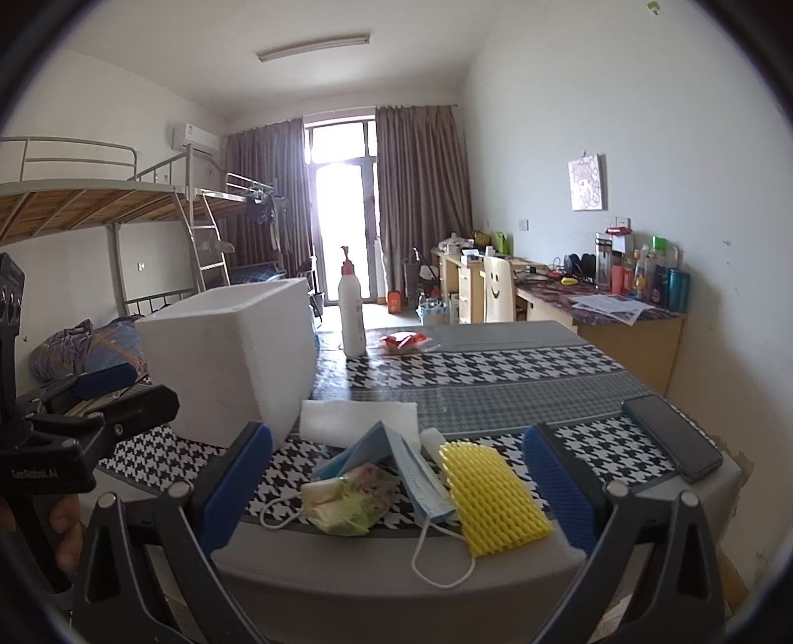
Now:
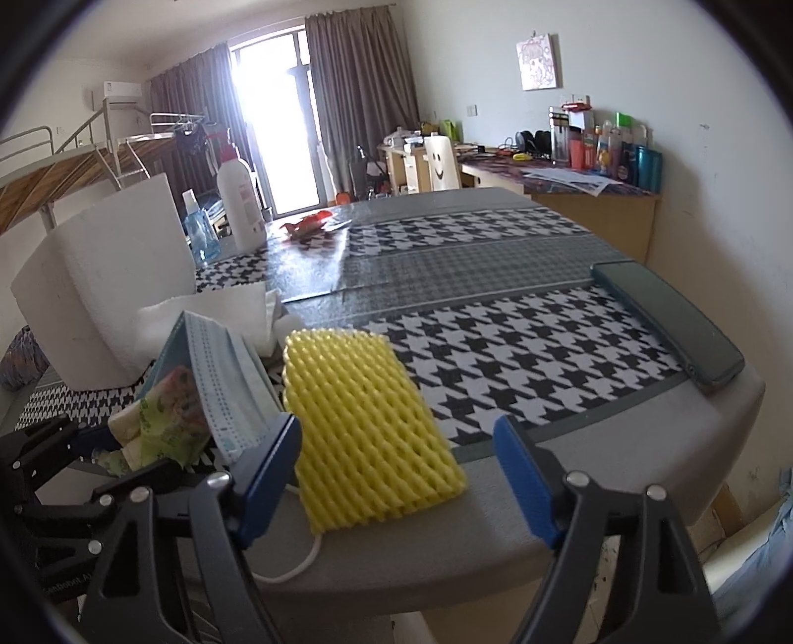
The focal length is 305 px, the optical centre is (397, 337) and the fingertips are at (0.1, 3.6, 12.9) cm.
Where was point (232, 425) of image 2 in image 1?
[425, 497]
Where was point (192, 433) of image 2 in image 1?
[374, 506]
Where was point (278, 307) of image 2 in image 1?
[420, 422]
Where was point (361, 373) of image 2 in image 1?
[494, 471]
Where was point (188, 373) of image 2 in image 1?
[373, 467]
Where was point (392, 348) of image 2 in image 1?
[501, 457]
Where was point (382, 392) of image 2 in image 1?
[507, 481]
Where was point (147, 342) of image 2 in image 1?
[316, 430]
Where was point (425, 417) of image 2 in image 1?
[531, 497]
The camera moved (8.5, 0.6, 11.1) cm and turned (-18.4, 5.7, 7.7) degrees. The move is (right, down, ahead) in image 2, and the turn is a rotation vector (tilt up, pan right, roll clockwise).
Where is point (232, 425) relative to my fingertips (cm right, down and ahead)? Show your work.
Same point in image 1: (425, 497)
Lens distortion: too large to triangulate
Depth by eye ≈ 12.1 cm
Right of the camera ≈ -7.6 cm
Down from the camera ≈ 4.0 cm
Offset = (right, down, depth) - fingertips = (-7.6, 4.0, 12.1) - (0.1, 3.6, 12.9) = (-7.7, 0.4, -0.8) cm
Would the fingertips close on that exact spot? no
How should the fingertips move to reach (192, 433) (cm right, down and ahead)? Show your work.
Same point in image 1: (374, 506)
Lens distortion: too large to triangulate
Depth by eye ≈ 13.1 cm
Right of the camera ≈ -11.1 cm
Down from the camera ≈ 5.2 cm
Offset = (right, down, depth) - fingertips = (-11.1, 5.2, 13.1) - (0.1, 3.6, 12.9) = (-11.2, 1.6, 0.2) cm
Would the fingertips close on that exact spot? no
